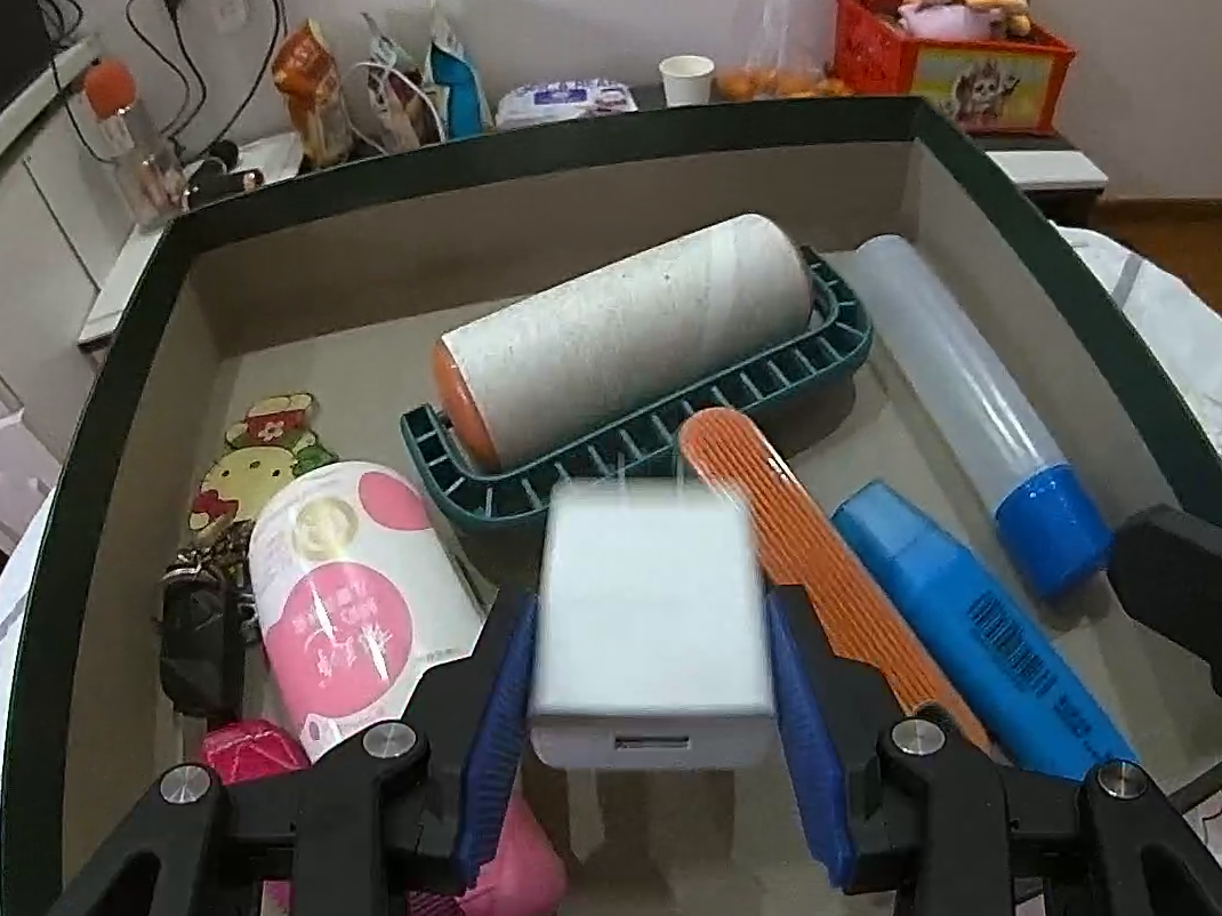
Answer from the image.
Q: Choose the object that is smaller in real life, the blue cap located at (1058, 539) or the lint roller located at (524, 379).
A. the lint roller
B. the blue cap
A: B
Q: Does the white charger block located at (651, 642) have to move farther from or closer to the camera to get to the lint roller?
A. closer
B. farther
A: B
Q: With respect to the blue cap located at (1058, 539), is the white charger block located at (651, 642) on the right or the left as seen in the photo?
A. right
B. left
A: B
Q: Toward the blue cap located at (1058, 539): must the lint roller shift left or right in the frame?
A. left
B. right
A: B
